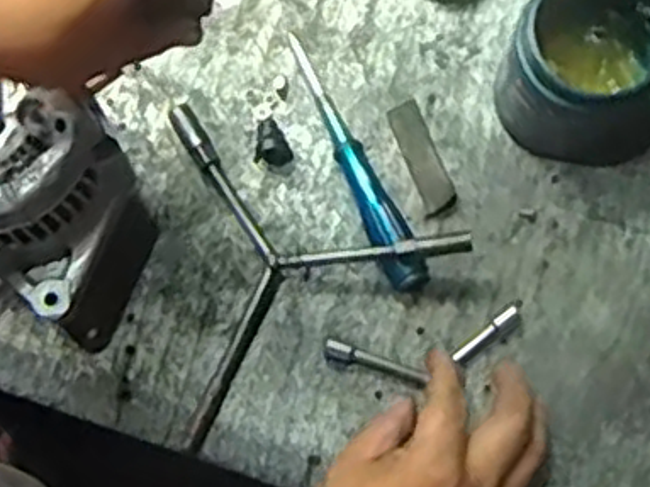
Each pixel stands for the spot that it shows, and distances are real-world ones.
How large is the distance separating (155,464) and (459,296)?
982 mm

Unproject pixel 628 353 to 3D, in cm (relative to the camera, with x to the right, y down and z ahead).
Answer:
(20.2, 7.4, 66.7)

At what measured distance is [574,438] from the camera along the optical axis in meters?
0.655

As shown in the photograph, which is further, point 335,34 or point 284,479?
point 335,34

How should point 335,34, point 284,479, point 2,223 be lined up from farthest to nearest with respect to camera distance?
1. point 335,34
2. point 284,479
3. point 2,223

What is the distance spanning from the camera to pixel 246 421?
25.58 inches

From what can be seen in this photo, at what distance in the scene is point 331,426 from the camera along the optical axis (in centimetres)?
64.8

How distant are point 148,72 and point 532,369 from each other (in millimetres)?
342

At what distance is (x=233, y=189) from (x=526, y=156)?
207mm

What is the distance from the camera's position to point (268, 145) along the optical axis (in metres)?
0.681

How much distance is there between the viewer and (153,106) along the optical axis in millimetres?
703

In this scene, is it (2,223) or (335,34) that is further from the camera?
(335,34)

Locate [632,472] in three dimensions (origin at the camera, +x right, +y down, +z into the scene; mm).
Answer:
(199, 149, 647)

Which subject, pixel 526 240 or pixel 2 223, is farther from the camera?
pixel 526 240

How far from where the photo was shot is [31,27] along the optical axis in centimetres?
44.4

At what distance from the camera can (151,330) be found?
66.2 centimetres

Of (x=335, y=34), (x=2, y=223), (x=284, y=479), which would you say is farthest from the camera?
(x=335, y=34)

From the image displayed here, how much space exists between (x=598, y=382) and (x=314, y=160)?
0.244 metres

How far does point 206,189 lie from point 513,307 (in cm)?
22.5

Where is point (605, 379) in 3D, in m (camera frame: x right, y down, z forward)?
(0.186, 0.091, 0.665)

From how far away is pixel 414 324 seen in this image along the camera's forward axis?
0.667m

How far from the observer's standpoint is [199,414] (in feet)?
2.109

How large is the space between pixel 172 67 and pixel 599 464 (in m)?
0.402
